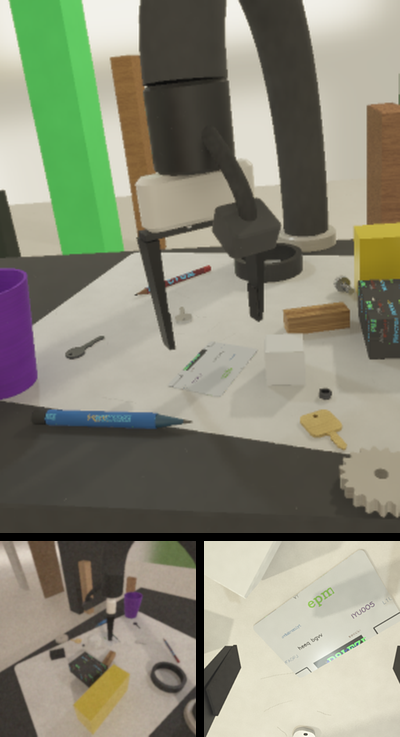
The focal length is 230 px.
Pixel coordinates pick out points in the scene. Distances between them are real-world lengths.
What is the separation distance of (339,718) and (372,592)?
0.369 feet

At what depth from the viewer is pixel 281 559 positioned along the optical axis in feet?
0.44

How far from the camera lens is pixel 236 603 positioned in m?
0.15

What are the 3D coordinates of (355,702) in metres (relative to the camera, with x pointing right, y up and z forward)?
(0.044, -0.052, 0.185)

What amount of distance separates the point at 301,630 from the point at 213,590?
0.06m

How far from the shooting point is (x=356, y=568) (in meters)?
0.13

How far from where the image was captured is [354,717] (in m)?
0.19

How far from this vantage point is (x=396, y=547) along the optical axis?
0.13 metres

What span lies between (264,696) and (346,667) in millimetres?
71

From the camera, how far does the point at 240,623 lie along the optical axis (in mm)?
156

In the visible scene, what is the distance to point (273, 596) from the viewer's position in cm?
14.6

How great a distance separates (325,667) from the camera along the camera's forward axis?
17.0cm

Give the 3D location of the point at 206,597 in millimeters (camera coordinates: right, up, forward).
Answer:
(-61, 27, 149)

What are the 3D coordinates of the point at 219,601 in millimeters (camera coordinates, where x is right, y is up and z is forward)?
(-53, 24, 149)

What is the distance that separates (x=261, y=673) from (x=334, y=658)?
0.06m

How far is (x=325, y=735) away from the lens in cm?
20.6
